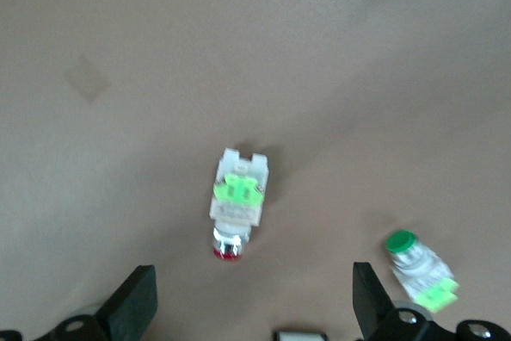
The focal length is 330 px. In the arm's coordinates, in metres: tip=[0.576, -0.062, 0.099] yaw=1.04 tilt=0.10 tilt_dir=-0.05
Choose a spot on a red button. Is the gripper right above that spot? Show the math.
Red button: pixel (234, 202)
Spot straight below the gripper: (258, 208)
Gap right in the picture ≈ -0.018 m
Gap up in the picture ≈ 0.005 m
Picture right, in the arm's axes = (cos(yaw), sin(yaw)) = (cos(1.04), sin(1.04)) = (0.506, 0.862)
Picture up, in the arm's axes = (-sin(yaw), cos(yaw)) = (-0.862, 0.506)
Move = gap right × picture right + gap up × picture up = -0.018 × (0.506, 0.862) + 0.005 × (-0.862, 0.506) = (-0.013, -0.013) m
New position = tip + move = (0.576, -0.062) + (-0.013, -0.013) = (0.563, -0.075) m
Distance to move = √((-0.013)² + (-0.013)²) = 0.018 m
Lined up (within 0.02 m)? 0.018 < 0.02, so yes
